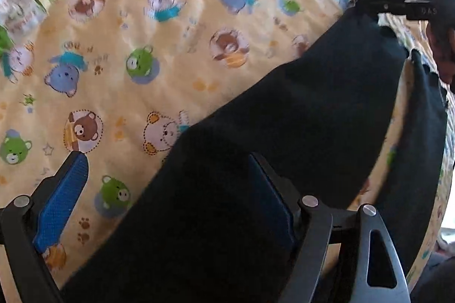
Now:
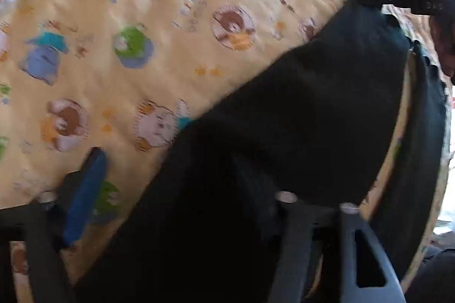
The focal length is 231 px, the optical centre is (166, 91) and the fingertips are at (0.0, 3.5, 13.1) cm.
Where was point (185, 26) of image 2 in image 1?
[186, 47]
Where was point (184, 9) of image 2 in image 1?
[186, 32]
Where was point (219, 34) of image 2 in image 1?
[216, 54]
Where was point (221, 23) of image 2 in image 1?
[218, 44]
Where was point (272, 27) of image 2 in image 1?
[265, 46]
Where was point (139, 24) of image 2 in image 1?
[147, 46]
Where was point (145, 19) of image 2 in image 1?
[152, 41]
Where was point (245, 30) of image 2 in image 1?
[239, 49]
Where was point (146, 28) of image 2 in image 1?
[153, 49]
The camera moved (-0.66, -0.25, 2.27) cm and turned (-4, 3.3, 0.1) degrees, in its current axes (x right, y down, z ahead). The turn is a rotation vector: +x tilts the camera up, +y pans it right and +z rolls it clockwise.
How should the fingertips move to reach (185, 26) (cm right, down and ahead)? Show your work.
In image 1: (186, 47)
Lens distortion: small
Without the rotation = (186, 47) rotated by (4, -3.3, -0.1) degrees = (173, 30)
Shift in x = 173 - 185 = -12 px
Pixels from centre = 173 - 166 = 7 px
Depth = (focal length * move right - pixels from centre * move ahead) / shift = (231 * (-0.66) - 7 * 2.27) / (-12) = (-152.46 - 15.89) / (-12) = -168.35 / (-12) = 14.0 cm
Right of the camera: about 1.2 cm
Down from the camera: about -4.1 cm
From the fingertips = (right, down, depth) - fingertips = (1.2, -4.1, 14.0) - (0.0, 3.5, 13.1) = (1.2, -7.6, 0.9) cm
Would closing now pinch that exact spot? no
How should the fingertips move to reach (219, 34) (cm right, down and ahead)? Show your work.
In image 1: (216, 54)
Lens distortion: small
Without the rotation = (216, 54) rotated by (4, -3.3, -0.1) degrees = (203, 38)
Shift in x = 203 - 219 = -16 px
Pixels from centre = 203 - 166 = 37 px
Depth = (focal length * move right - pixels from centre * move ahead) / shift = (231 * (-0.66) - 37 * 2.27) / (-16) = (-152.46 - 83.99) / (-16) = -236.45 / (-16) = 14.8 cm
Right of the camera: about 3.5 cm
Down from the camera: about -3.8 cm
From the fingertips = (right, down, depth) - fingertips = (3.5, -3.8, 14.8) - (0.0, 3.5, 13.1) = (3.5, -7.3, 1.7) cm
Would closing now pinch that exact spot? no
